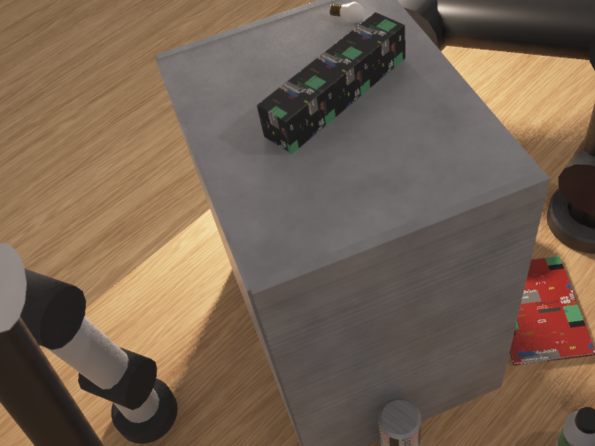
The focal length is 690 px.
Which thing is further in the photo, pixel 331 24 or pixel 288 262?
pixel 331 24

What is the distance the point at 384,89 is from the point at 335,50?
0.228 ft

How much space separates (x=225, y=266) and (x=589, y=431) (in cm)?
62.6

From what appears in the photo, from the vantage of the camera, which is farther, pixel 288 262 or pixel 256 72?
pixel 256 72

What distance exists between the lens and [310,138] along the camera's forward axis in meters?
0.72

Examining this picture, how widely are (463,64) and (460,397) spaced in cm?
75.3

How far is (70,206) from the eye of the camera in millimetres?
2233

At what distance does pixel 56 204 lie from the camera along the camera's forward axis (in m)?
2.25

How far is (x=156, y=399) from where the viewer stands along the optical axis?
100.9 centimetres

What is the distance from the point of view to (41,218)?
2218 millimetres

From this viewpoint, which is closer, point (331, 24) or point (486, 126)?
point (486, 126)

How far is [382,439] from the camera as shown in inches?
34.81

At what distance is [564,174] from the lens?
1.04 meters

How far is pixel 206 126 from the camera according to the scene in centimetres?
75.0

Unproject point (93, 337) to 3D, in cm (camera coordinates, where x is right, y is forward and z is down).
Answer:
(-24.2, 82.2, 13.6)

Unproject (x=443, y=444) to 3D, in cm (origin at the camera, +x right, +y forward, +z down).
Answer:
(20.3, 96.1, 30.9)

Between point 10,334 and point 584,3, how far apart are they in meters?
0.79
